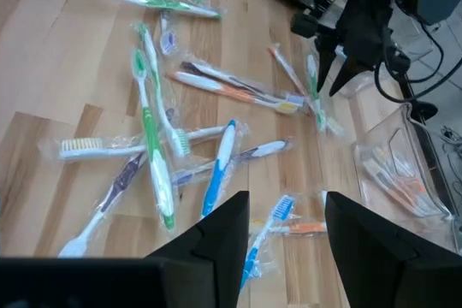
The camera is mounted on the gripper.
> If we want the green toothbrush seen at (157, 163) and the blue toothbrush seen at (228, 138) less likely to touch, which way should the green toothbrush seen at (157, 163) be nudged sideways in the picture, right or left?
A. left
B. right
A
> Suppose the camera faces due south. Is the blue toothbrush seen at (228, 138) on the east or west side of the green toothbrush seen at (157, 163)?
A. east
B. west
B
